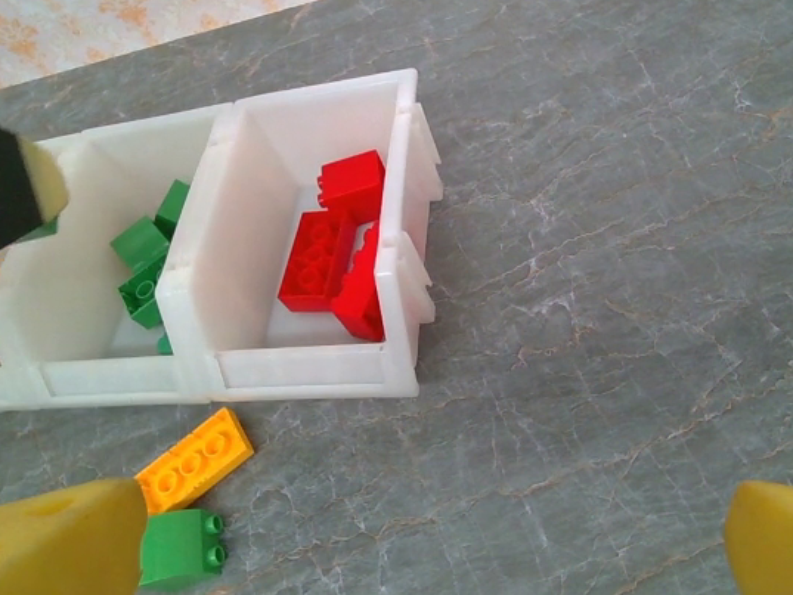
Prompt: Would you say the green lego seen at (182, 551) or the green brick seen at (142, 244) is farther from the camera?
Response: The green brick is more distant.

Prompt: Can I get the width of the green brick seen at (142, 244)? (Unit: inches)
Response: About 1.2 inches.

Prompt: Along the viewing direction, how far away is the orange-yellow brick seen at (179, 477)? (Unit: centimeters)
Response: Looks like 31.4 centimeters.

